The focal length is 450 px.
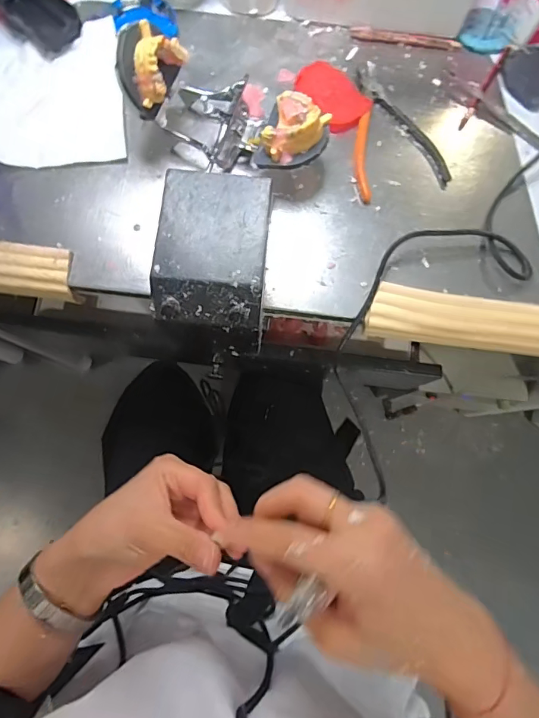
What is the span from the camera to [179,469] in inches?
12.90

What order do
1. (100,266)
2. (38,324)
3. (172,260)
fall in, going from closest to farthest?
(172,260)
(100,266)
(38,324)

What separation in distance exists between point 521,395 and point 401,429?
35.3 centimetres

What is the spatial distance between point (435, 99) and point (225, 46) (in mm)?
225

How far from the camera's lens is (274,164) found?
392 millimetres

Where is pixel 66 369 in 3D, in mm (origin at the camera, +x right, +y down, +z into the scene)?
(-533, 22, 1179)

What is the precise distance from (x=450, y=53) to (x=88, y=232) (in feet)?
1.374

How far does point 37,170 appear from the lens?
1.390ft

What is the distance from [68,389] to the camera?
1195mm

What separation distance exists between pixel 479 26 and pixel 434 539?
1.068 m

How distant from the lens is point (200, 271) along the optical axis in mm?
329

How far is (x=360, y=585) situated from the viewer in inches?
9.21

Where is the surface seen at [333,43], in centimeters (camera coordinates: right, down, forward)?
(6.7, -33.6, 45.9)

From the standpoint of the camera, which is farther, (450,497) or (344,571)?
(450,497)

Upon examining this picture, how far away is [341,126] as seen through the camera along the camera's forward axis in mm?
439

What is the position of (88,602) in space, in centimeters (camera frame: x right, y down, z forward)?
(-12.7, 16.8, 32.7)

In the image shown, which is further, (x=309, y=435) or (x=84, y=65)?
(x=309, y=435)

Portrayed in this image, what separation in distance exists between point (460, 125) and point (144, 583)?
23.05 inches

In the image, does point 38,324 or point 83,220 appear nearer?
point 83,220

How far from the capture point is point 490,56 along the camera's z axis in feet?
1.515

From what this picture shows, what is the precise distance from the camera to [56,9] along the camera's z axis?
43.8cm

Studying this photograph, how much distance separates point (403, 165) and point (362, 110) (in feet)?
0.230

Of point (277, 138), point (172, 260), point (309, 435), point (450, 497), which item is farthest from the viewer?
point (450, 497)
